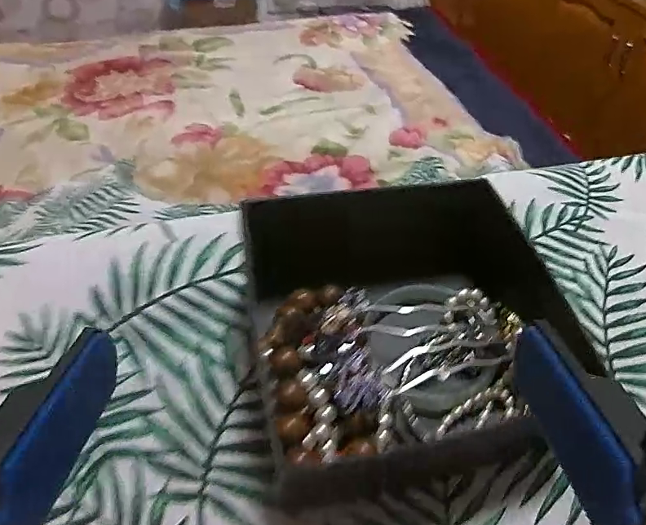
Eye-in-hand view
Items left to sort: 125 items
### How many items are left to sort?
There are 125 items left to sort.

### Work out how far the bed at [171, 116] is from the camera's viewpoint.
about 90.6 centimetres

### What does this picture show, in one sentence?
A gripper's view of assorted jewelry in an open container on a leaf-patterned cloth, with flowery fabric behind it.

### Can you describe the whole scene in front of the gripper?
An open container holding beads and other jewelry sits on a white cloth printed with green leaves, between two blue gripper fingers. Behind it is a cream floral fabric with red, pink and yellow flowers. Brown wooden furniture with metal handles stands at the upper right.

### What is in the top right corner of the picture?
It is a piece of brown wooden furniture with metal handles.

